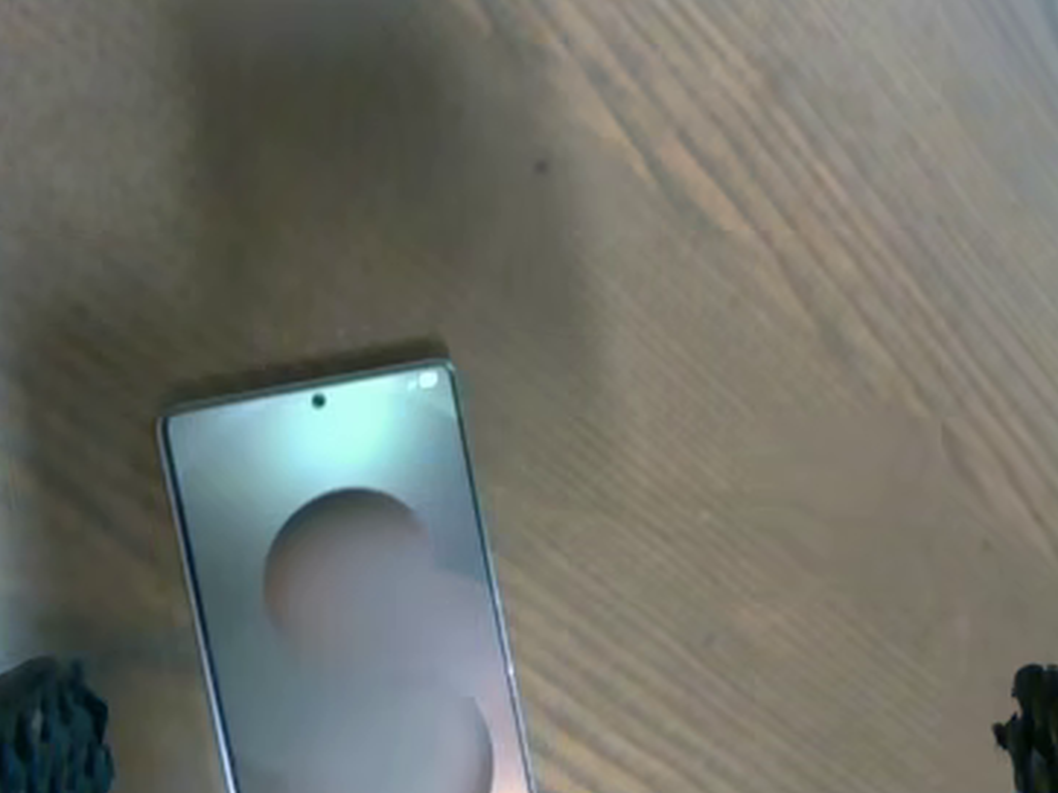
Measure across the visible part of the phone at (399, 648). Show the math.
Actual span ≈ 7.6 cm
Edges: (211, 685), (503, 628)
Apparent span = sqrt((503 - 211)^2 + (685 - 628)^2) = 298 px
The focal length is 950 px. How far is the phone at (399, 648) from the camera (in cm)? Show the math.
Depth = focal length * actual span / apparent span = 950 * 7.6 / 298 = 24.2 cm
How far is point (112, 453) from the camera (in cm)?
22.0
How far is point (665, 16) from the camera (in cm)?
32.3
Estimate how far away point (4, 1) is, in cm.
21.5
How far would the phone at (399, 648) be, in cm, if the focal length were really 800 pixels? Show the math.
Depth = focal length * actual span / apparent span = 800 * 7.6 / 298 = 20.4 cm
